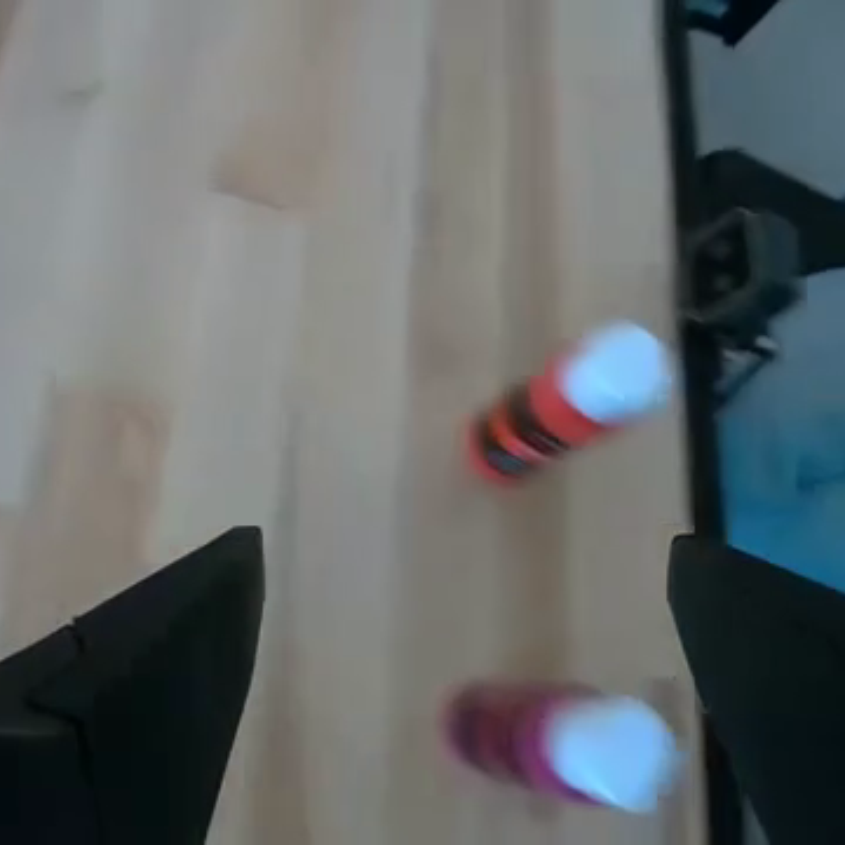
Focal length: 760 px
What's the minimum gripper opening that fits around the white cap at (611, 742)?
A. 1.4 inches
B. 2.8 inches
A. 1.4 inches
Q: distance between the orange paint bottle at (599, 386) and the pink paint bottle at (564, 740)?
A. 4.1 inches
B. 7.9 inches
A. 4.1 inches
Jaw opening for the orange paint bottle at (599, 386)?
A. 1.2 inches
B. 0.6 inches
A. 1.2 inches
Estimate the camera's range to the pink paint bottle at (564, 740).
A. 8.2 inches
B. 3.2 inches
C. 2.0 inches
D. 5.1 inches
A. 8.2 inches
